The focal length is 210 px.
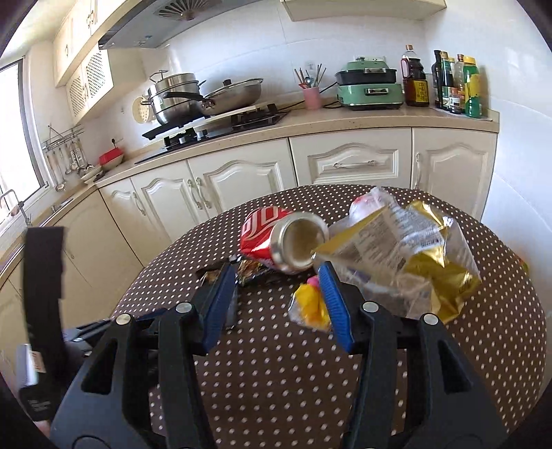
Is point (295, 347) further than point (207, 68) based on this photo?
No

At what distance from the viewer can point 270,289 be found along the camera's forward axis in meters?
0.230

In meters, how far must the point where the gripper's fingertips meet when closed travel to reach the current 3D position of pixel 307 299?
0.061

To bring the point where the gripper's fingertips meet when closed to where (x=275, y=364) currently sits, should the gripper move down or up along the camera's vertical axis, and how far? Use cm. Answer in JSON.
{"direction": "down", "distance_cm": 9.7}

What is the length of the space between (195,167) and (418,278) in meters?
0.816

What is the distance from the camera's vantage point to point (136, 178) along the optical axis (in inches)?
34.93

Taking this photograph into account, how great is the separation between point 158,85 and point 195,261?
1.032m

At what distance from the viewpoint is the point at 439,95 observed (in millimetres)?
599

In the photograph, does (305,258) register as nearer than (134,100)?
Yes

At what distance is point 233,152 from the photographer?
2.369 ft

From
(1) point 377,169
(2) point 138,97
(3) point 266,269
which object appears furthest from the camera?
(2) point 138,97

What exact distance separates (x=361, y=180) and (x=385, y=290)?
23.98 inches

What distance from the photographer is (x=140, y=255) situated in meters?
1.280

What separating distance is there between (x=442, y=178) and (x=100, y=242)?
1815 mm

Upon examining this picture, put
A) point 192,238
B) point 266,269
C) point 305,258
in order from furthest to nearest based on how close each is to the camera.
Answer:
1. point 192,238
2. point 266,269
3. point 305,258

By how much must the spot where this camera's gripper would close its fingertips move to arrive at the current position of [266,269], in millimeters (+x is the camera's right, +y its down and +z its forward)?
(-13, 26, 100)

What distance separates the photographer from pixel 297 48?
0.908 metres

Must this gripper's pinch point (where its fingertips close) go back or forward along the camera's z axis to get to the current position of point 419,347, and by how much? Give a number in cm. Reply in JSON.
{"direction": "back", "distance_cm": 7.7}

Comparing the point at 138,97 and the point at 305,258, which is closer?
the point at 305,258

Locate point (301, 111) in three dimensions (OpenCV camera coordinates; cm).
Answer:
(11.3, -47.0, 91.4)

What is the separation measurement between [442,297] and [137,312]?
0.351m

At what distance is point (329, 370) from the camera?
0.447 ft

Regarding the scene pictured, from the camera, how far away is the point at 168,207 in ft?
3.104

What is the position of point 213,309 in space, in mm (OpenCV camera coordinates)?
(-27, 41, 81)

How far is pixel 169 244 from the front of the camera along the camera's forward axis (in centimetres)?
111.1

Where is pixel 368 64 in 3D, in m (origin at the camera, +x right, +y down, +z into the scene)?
(0.331, -0.541, 0.585)

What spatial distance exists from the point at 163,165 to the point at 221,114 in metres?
0.327
